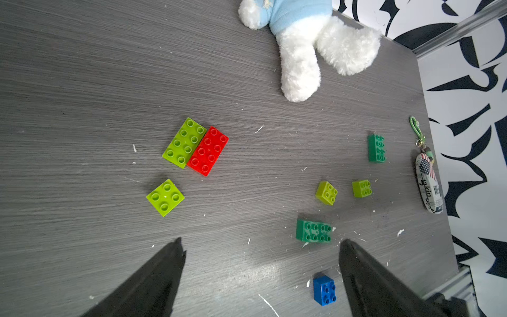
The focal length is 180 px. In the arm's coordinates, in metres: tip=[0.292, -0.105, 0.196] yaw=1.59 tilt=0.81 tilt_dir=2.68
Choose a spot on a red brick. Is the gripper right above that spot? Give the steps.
Red brick: at (207, 150)
Where the gripper would land: (203, 217)
Gap right in the image ≈ -0.002 m
Gap up in the image ≈ 0.087 m
Image right, in the arm's axes = (cos(yaw), sin(yaw)) = (cos(1.59), sin(1.59)) = (-0.019, 1.000)
Image up, in the arm's axes = (-sin(yaw), cos(yaw)) = (-1.000, -0.019)
Move = gap right × image right + gap up × image up = -0.002 × (-0.019, 1.000) + 0.087 × (-1.000, -0.019) = (-0.087, -0.004) m
New position = tip + move = (0.292, -0.105) + (-0.087, -0.004) = (0.205, -0.109) m
Distance to move = √((-0.087)² + (-0.004)²) = 0.087 m
Lined up (within 0.02 m)? 0.087 ≥ 0.02, so no
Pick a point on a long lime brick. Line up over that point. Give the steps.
Long lime brick: at (184, 142)
Where the gripper would land: (203, 217)
Gap right in the image ≈ -0.034 m
Gap up in the image ≈ 0.097 m
Image right, in the arm's axes = (cos(yaw), sin(yaw)) = (cos(1.59), sin(1.59)) = (-0.019, 1.000)
Image up, in the arm's axes = (-sin(yaw), cos(yaw)) = (-1.000, -0.019)
Move = gap right × image right + gap up × image up = -0.034 × (-0.019, 1.000) + 0.097 × (-1.000, -0.019) = (-0.096, -0.036) m
New position = tip + move = (0.292, -0.105) + (-0.096, -0.036) = (0.196, -0.141) m
Distance to move = √((-0.096)² + (-0.036)²) = 0.103 m
Lined up to begin with (within 0.02 m)? 0.103 ≥ 0.02, so no
